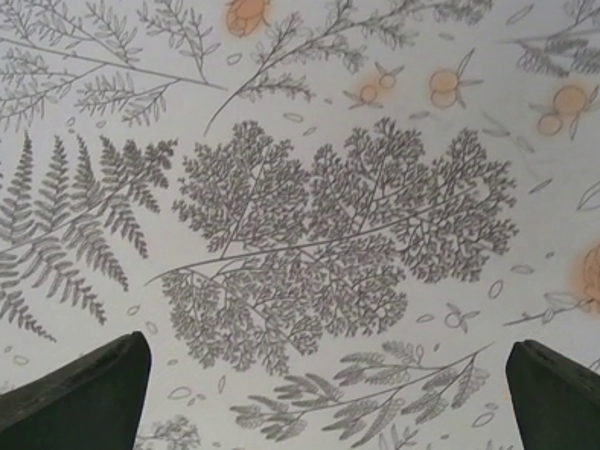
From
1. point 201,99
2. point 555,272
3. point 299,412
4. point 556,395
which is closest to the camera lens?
point 556,395

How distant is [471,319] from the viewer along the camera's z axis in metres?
0.227

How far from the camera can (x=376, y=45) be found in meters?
0.249

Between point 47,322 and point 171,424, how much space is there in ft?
0.262

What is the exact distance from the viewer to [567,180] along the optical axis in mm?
220

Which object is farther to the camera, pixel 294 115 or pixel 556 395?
pixel 294 115

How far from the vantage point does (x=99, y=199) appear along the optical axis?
0.285 m

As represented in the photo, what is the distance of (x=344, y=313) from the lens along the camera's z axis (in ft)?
0.797

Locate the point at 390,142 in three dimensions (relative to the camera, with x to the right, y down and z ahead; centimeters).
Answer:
(3.7, -3.3, 24.3)

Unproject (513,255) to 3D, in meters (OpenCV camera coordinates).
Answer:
(0.081, 0.012, 0.224)

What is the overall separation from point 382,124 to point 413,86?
0.019 m

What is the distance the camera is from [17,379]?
0.293 meters

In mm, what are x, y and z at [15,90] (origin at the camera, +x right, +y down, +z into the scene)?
(-139, -65, 306)

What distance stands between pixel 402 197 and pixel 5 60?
0.694 ft

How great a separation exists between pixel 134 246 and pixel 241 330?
0.211 feet

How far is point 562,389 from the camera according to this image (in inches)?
4.23

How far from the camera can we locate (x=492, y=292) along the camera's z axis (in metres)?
0.225

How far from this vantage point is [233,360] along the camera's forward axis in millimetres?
257

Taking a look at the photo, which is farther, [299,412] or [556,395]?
[299,412]

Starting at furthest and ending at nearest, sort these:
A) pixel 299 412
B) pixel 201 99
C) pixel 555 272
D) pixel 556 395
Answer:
1. pixel 201 99
2. pixel 299 412
3. pixel 555 272
4. pixel 556 395

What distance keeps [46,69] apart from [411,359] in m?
0.221

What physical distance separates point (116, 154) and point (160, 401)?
11.5cm

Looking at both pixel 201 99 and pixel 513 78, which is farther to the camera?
pixel 201 99
